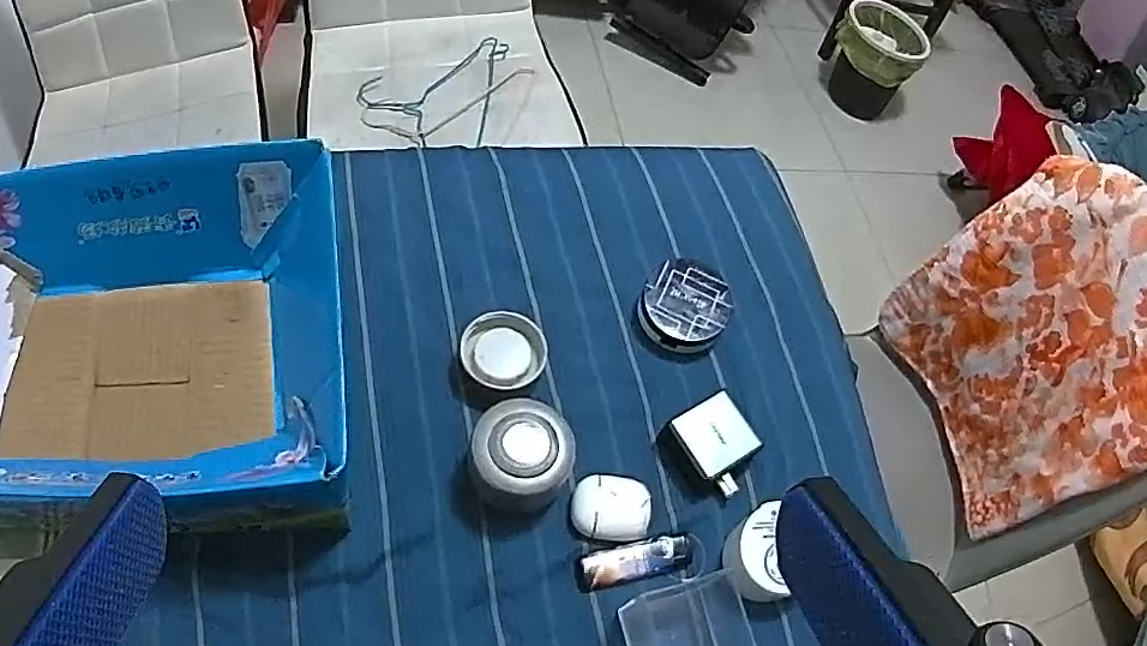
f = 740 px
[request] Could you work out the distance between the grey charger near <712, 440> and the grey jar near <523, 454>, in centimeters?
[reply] Measured in 3D, the distance from the grey charger near <712, 440> to the grey jar near <523, 454> is 14.5 centimeters.
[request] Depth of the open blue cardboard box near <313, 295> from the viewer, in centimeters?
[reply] The z-distance from the camera to the open blue cardboard box near <313, 295> is 50.2 centimeters.
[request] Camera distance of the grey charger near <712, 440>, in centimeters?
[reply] The estimated depth of the grey charger near <712, 440> from the camera is 50.8 centimeters.
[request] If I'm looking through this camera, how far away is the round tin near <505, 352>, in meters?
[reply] The distance between the lens and the round tin near <505, 352> is 0.550 meters.
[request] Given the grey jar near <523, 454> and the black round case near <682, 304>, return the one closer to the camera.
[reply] Comparing the grey jar near <523, 454> and the black round case near <682, 304>, the smaller distance from the camera belongs to the grey jar.
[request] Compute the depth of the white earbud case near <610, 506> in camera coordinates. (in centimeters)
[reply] From the viewpoint of this photo, the white earbud case near <610, 506> is 48.7 centimeters away.
